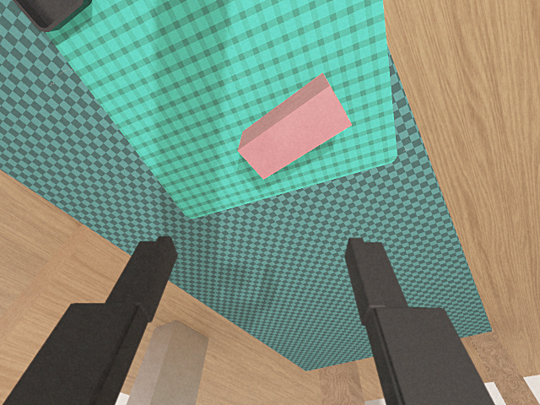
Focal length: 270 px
(1) Figure out whether the block at (294, 127) or point (475, 212) is nearer the camera. Reply in plain English.
Solution: The nearer to the camera, of point (475, 212) and the block at (294, 127), is the block at (294, 127).
(2) Judging from the image, how far is point (172, 136) from the block at (294, 127) in meters? Reply in plain English.
Solution: The 3D distance between point (172, 136) and the block at (294, 127) comes to 0.209 meters.
(3) Point (54, 316) or point (116, 18): which one is farther away from the camera? Reply in plain English.
Solution: Of the pair point (54, 316) and point (116, 18), the one farther out is point (54, 316).
(4) Give me the range from the camera to point (158, 224). Use meters. Reply in plain English.
Solution: From the lens, point (158, 224) is about 0.565 meters away.
(5) Which one is more distant from the lens: point (58, 280) or point (172, 136)? Reply in plain English.
Solution: Of point (58, 280) and point (172, 136), the more remote from the camera is point (58, 280).
(6) Range to point (343, 75) in meters? Reply in plain English.
Solution: The camera is separated from point (343, 75) by 0.369 meters.
(7) Taking depth into account, what's the distance between point (58, 280) and point (158, 224) in meters? Reply in plain English.
Solution: The vector from point (58, 280) to point (158, 224) has a length of 1.057 meters.
